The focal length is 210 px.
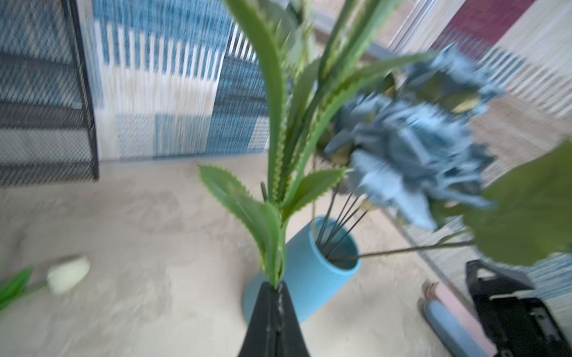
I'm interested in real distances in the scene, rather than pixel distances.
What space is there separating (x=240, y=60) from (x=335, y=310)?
54.5 cm

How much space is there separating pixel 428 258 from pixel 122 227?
0.870 m

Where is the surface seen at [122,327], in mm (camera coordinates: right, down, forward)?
(-226, 193, 275)

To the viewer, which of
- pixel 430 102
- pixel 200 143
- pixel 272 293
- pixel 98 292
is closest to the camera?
pixel 272 293

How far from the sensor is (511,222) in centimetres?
17.0

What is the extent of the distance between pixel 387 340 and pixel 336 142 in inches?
17.53

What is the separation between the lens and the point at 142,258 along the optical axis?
338 mm

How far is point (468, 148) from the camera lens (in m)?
0.181

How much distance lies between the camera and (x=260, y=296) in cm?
8.0

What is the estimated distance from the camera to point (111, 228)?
343 mm

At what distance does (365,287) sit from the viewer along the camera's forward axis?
508 millimetres

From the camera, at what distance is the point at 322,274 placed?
0.228m

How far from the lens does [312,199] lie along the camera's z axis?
8.0cm

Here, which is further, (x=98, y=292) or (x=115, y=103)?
(x=115, y=103)

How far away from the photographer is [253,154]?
2.186 feet

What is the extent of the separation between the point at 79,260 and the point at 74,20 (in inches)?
12.17

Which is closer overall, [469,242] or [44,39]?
[469,242]

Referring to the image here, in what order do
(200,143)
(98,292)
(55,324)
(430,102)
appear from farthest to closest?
(200,143)
(98,292)
(55,324)
(430,102)

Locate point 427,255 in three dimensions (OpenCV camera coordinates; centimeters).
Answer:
(47.1, 24.0, 72.9)

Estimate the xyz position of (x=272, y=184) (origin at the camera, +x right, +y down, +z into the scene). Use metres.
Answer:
(-0.006, 0.002, 0.080)

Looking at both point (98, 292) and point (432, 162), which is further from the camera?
point (98, 292)

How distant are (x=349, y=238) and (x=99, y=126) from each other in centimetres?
49.6

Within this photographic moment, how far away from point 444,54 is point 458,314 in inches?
24.39
